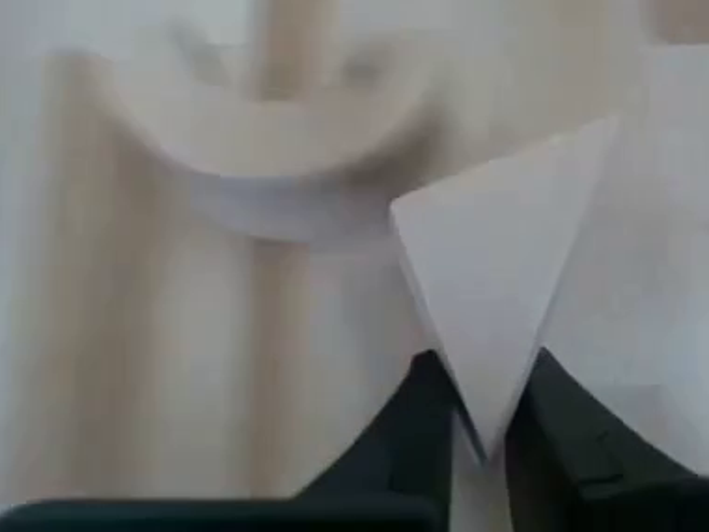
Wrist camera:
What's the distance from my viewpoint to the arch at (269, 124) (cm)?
~11.6 cm
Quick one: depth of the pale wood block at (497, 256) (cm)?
~9.2 cm
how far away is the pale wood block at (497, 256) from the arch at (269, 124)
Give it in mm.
~52 mm
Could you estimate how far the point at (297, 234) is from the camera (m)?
~0.110 m
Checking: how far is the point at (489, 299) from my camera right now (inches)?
~3.5 in
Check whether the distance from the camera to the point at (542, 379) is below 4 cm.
no
